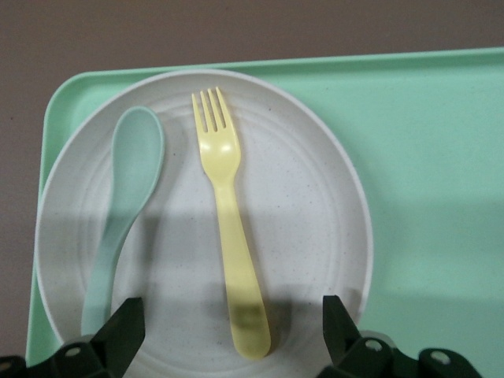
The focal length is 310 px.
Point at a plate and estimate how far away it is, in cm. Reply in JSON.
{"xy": [315, 213], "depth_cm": 17.7}
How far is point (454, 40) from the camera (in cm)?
18.3
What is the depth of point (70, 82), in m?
0.21
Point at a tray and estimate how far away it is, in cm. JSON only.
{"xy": [441, 157], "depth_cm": 17.9}
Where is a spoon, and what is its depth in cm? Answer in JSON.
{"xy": [127, 197], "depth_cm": 17.7}
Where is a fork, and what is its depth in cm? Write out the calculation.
Location: (227, 227)
Opposite edges: (210, 89), (253, 359)
Size in the image = sqrt((253 - 210)^2 + (359 - 89)^2) = 273 px
Physical size: about 15.5 cm
Depth = focal length * physical size / size in the image = 310 * 15.5 / 273 = 17.6 cm
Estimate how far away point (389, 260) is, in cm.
18.0
